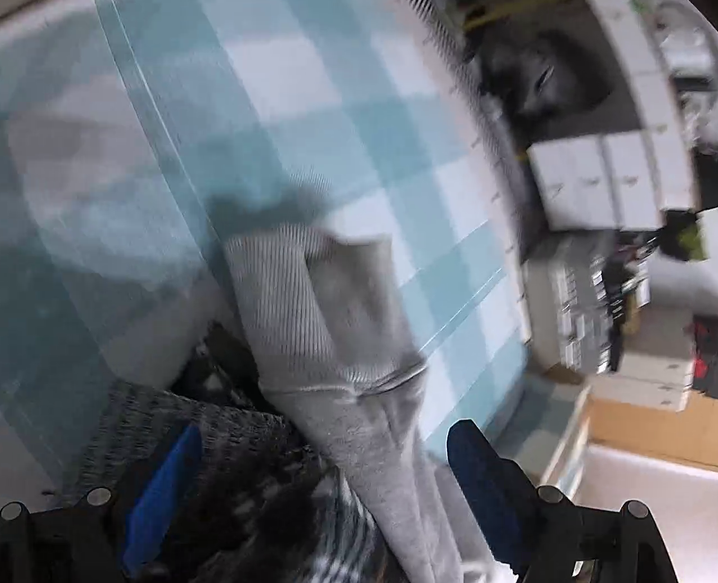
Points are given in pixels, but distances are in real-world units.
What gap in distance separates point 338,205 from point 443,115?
18.7 cm

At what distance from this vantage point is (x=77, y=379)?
94 mm

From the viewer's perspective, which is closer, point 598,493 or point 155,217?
point 155,217

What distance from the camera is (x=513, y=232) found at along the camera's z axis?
110.8 centimetres

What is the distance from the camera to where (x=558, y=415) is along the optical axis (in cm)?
33.4

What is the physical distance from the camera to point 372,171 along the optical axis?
23.7 cm

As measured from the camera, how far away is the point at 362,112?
0.777 feet

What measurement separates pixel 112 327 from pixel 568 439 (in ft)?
1.45

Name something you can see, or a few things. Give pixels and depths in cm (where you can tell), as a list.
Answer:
- blue checked rug (324, 90): 21.0 cm
- hanging sleeve (371, 427)

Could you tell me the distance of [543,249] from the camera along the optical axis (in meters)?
1.07

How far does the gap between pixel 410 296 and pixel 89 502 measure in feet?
0.76

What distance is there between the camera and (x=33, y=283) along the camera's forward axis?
3.41 inches

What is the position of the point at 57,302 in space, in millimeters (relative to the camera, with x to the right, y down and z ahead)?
(-110, 0, 93)

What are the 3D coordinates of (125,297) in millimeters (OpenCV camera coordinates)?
(-89, 0, 112)

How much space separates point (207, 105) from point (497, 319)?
0.32 m

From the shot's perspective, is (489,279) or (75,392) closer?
(75,392)

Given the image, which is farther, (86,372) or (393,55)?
(393,55)

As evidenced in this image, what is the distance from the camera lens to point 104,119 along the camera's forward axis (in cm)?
11.1
